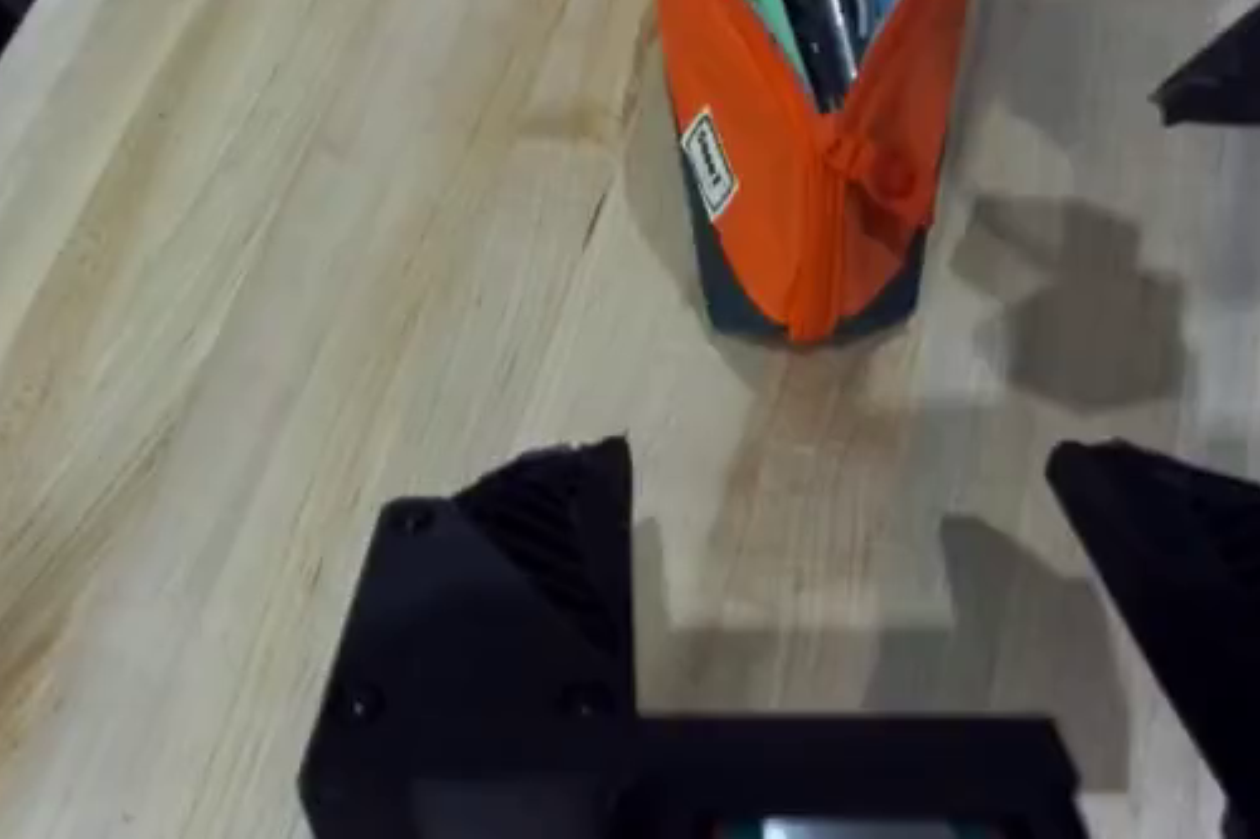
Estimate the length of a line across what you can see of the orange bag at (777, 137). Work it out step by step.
True size: about 9.2 cm
Edges: (681, 137), (943, 137)
Size in pixels = 943 - 681 = 262 px
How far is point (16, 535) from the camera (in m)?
0.360
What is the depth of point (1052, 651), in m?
0.301
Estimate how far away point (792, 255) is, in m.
0.299
